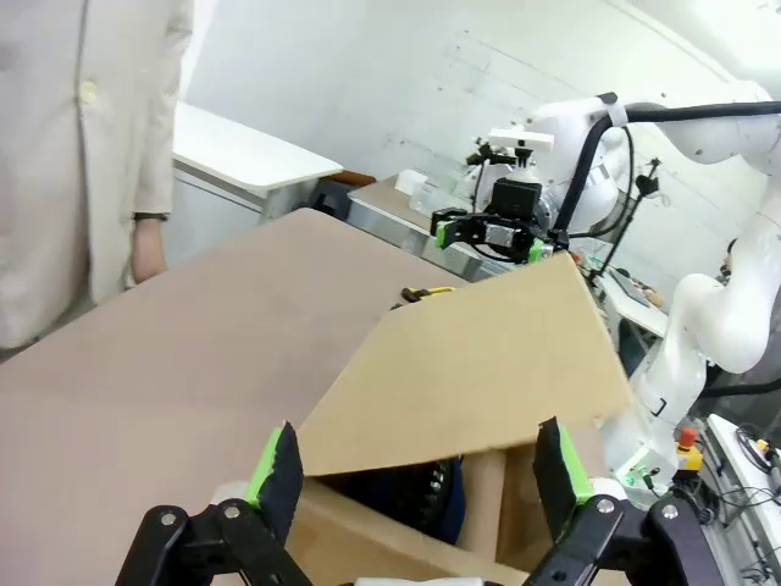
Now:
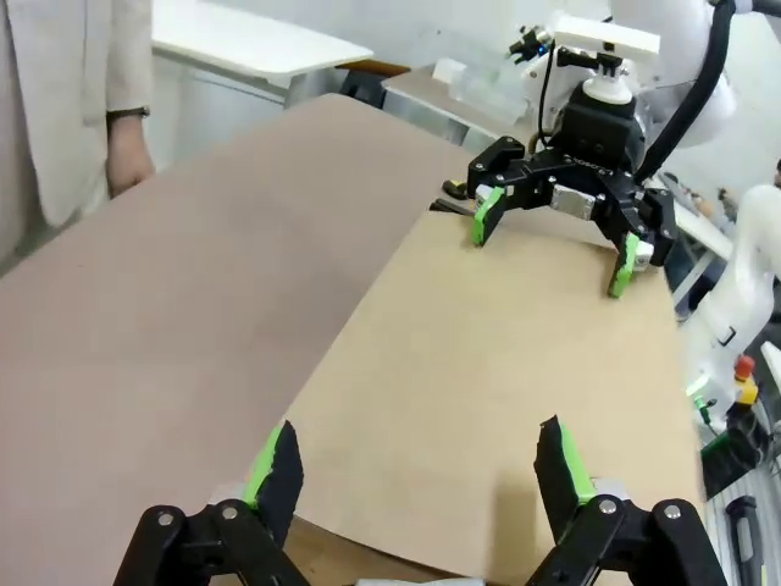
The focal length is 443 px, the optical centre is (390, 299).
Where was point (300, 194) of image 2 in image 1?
[283, 295]
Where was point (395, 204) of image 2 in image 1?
[361, 306]
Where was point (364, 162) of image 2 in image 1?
[334, 270]
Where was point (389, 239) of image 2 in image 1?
[356, 334]
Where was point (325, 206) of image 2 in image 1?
[303, 306]
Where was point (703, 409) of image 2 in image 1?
[646, 477]
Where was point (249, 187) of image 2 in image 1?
[241, 286]
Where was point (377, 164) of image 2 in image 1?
[346, 272]
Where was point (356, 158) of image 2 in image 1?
[328, 266]
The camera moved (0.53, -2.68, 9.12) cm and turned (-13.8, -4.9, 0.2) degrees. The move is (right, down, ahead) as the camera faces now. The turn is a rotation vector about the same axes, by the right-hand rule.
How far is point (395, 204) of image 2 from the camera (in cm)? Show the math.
Same point in image 1: (361, 306)
Lens distortion: small
Corrected for the turn = (361, 306) rotated by (13.8, 4.9, -0.2) degrees = (399, 198)
Parallax in y = 198 - 204 = -6 px, too small to triangulate
Depth by eye ≈ 49.8 cm
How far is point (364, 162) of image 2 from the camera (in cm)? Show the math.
Same point in image 1: (334, 270)
Lens distortion: small
Corrected for the turn = (334, 270) rotated by (13.8, 4.9, -0.2) degrees = (370, 160)
Parallax in x = 370 - 364 = 6 px, too small to triangulate
Depth by eye ≈ 55.2 cm
